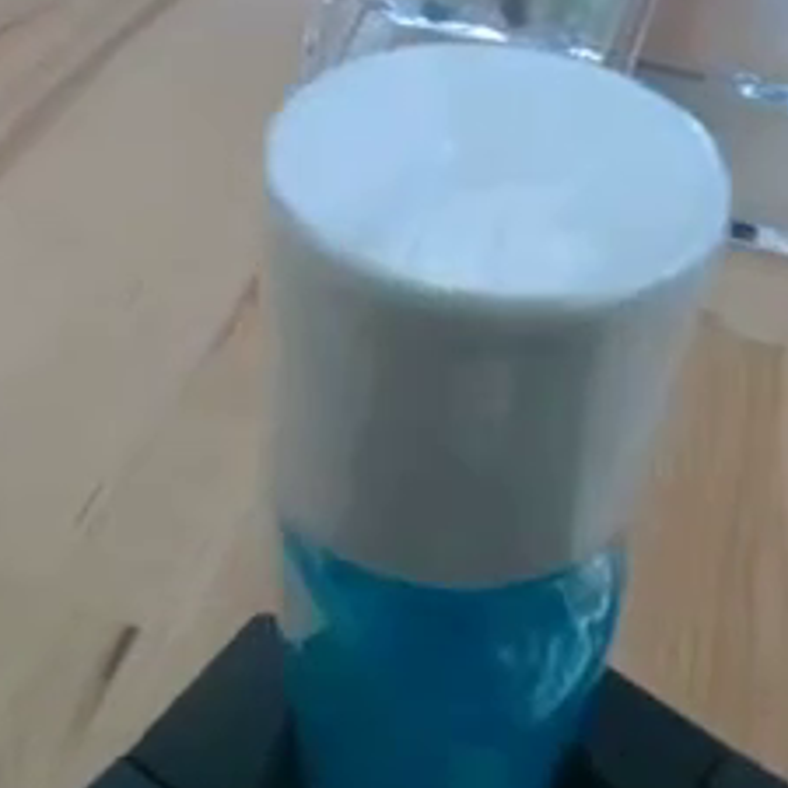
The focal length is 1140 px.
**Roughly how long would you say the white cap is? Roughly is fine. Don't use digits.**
three centimetres

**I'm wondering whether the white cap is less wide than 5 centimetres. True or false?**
true

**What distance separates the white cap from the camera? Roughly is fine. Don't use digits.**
five centimetres

